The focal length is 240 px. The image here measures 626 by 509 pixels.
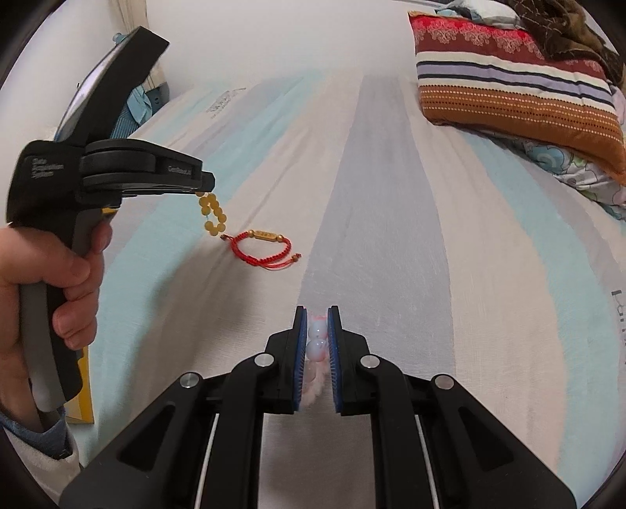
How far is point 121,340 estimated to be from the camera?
19.1cm

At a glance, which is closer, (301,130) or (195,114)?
(301,130)

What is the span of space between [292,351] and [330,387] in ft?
0.352

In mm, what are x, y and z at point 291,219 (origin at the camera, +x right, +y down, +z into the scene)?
(-35, -44, 294)

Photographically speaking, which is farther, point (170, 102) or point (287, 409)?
point (170, 102)

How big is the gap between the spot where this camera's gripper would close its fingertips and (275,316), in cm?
9.1

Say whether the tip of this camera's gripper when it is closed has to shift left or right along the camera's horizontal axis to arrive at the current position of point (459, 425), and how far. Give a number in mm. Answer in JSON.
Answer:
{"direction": "right", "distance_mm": 38}

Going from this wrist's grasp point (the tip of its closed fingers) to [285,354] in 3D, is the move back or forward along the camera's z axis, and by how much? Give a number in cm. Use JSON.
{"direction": "back", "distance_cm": 4.6}

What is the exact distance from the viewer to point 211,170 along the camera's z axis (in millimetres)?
413

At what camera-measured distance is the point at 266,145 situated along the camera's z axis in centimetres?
46.2

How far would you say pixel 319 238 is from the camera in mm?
268

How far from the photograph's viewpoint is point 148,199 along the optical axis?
369 mm

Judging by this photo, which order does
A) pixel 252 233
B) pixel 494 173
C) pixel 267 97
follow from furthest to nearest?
pixel 267 97
pixel 494 173
pixel 252 233

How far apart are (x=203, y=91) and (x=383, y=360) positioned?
126.9 centimetres

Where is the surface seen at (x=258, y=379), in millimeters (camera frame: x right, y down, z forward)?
(-20, 40, 69)

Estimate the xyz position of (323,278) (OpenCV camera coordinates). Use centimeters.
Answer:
(0.4, 2.2, 23.3)

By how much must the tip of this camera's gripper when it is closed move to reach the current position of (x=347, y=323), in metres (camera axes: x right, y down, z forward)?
(0.023, 0.022, 0.072)

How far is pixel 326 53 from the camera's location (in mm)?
748

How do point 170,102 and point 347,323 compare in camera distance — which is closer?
point 347,323

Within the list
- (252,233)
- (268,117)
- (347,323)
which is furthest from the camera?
(268,117)

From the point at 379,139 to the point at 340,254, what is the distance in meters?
0.327

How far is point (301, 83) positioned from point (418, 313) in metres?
0.912

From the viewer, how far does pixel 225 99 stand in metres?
0.752

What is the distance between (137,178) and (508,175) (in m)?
0.560

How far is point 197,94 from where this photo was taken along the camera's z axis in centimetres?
84.0

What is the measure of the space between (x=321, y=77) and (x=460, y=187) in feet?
2.573

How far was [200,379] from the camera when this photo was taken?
0.065 meters
